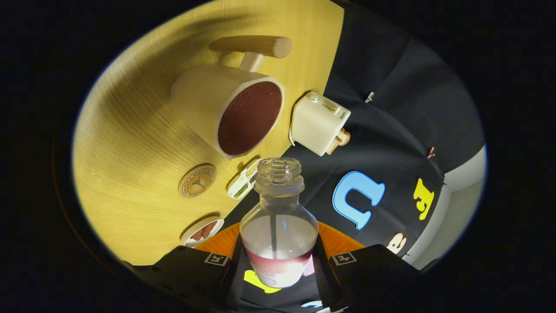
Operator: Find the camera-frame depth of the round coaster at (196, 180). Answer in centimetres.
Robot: 22.9 centimetres
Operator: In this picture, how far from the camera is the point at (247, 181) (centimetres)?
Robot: 41.1 centimetres
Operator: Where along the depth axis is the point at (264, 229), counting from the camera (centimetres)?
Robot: 8.9 centimetres
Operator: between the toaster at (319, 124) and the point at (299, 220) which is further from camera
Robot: The toaster at (319, 124)
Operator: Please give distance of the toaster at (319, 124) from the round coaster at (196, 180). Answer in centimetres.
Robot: 34.7 centimetres
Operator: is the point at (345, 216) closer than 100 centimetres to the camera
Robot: Yes
